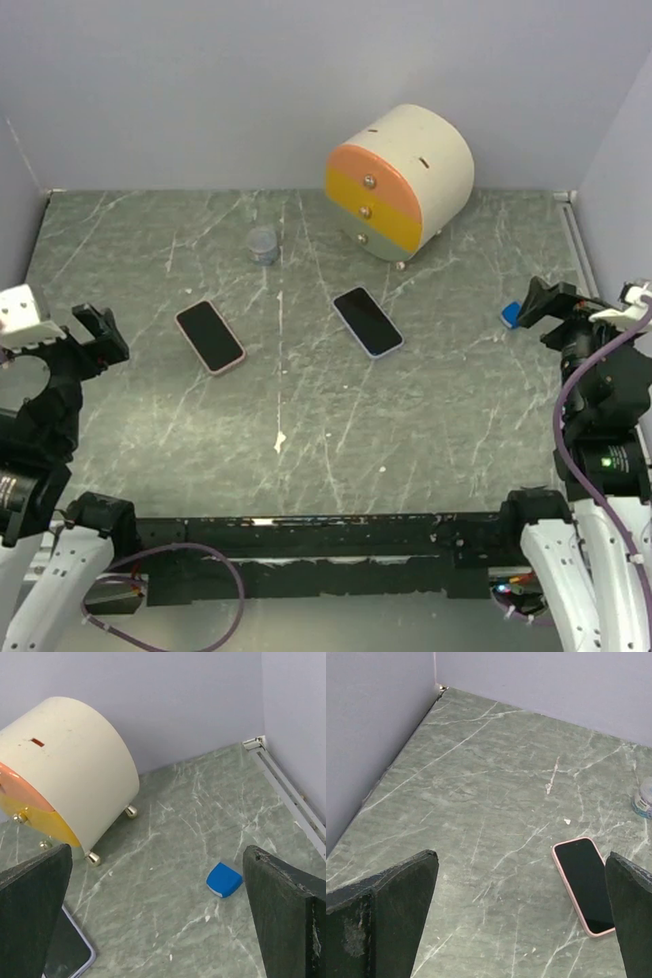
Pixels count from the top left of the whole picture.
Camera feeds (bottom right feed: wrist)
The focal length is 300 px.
How much approach distance remains between the fingertips and the pink case at column 585, row 883? Round it. 0.13 m
In which lateral direction, left or right, does the pink case at column 585, row 883 sit relative to the gripper? right
